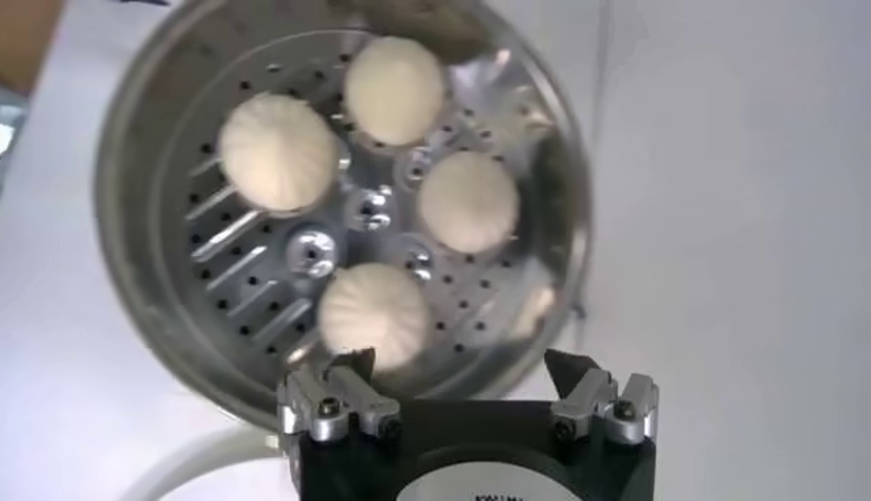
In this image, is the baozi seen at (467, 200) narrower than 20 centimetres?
Yes
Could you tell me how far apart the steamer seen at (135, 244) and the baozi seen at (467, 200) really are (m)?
0.21
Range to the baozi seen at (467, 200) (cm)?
32
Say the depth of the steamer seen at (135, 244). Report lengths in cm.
25
